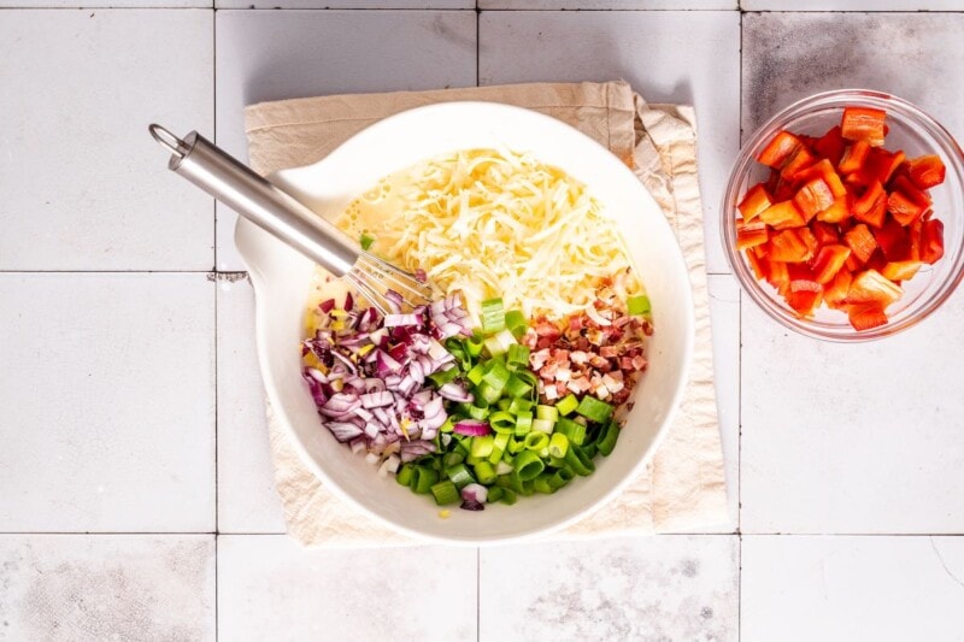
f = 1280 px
**Question:** What's the physical length of the grated cheese pile? (in m) Reply in plain English.
**Answer:** The longest measurement of the grated cheese pile is around 0.159 meters.

**Question:** Where along the depth axis is the beige cloth napkin, counting from the camera? (in m) Reply in plain English.
**Answer:** From the lens, the beige cloth napkin is about 0.767 meters away.

**Question:** Planning a pinch grasp: is the large ceramic bowl at (401, 153) narrower than the 0.3 meters finger gap? Return a boolean.
**Answer:** true

**Question:** Can I get the width of the beige cloth napkin? (in m) Reply in plain English.
**Answer:** From the image, the width of the beige cloth napkin is estimated at 0.300 meters.

